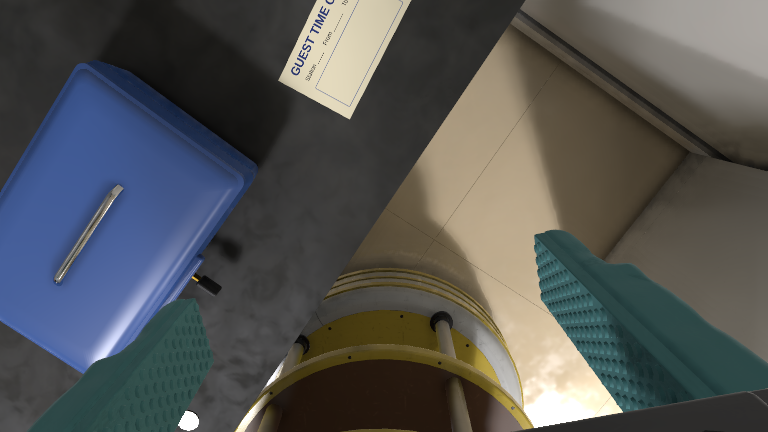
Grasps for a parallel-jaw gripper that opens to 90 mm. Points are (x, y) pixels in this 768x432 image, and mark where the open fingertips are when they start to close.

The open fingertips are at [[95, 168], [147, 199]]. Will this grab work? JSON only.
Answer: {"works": false, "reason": "slips"}

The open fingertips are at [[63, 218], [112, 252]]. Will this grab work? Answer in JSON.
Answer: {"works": true}

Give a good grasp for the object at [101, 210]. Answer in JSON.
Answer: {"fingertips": [[72, 226], [102, 247]]}

